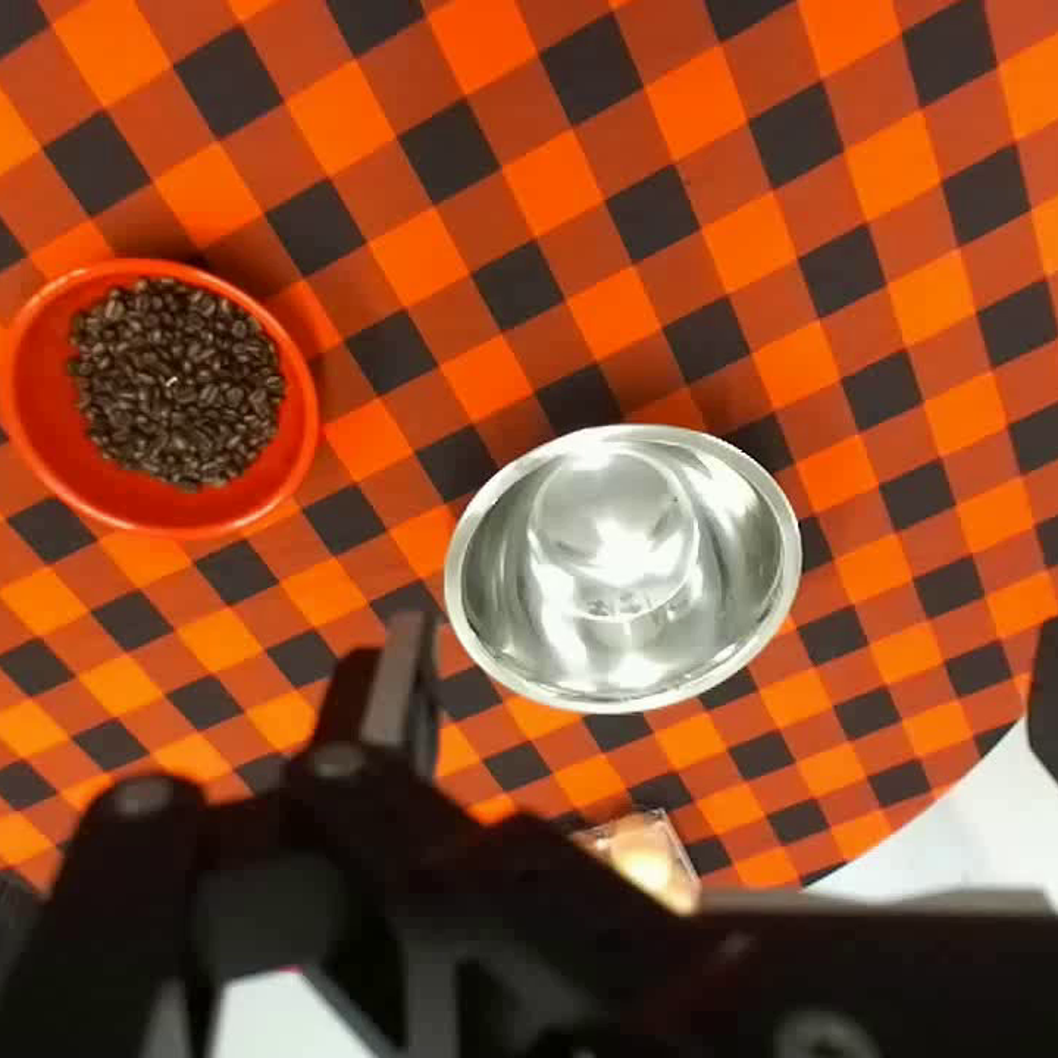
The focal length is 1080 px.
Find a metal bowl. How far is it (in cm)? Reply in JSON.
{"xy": [626, 538], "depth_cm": 67.1}
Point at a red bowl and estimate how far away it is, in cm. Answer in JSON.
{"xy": [105, 490], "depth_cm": 63.0}
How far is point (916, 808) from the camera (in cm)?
83.1
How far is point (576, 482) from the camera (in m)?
0.65
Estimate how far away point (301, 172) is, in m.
0.55
